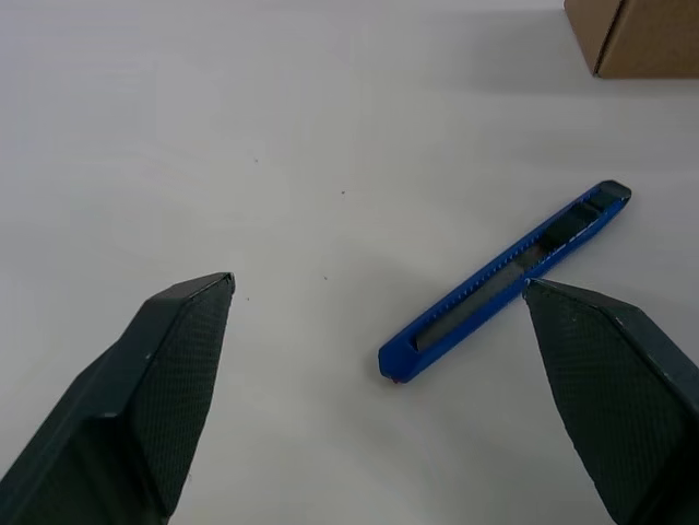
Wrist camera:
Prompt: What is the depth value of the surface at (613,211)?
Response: 177 mm.

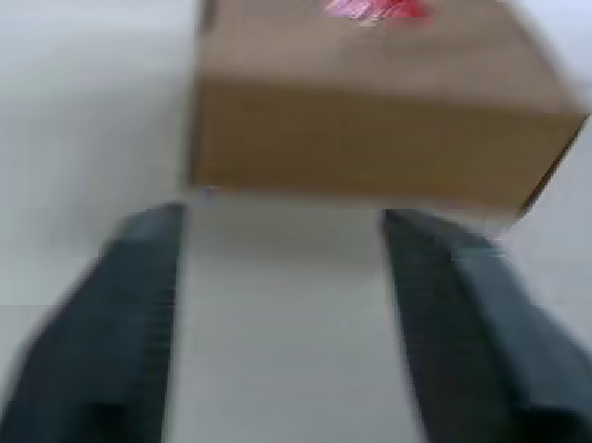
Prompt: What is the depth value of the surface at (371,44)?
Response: 250 mm.

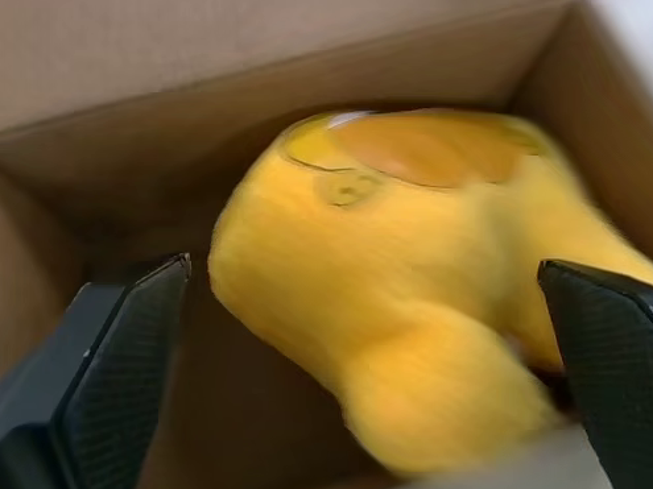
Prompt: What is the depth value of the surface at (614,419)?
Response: 79 mm.

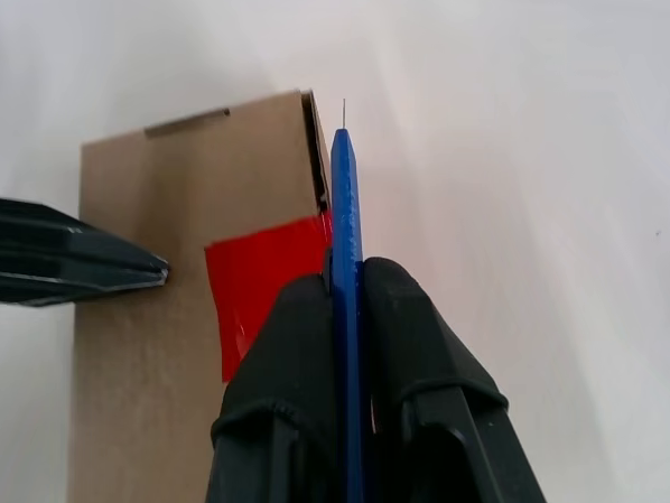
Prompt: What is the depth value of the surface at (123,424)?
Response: 120 mm.

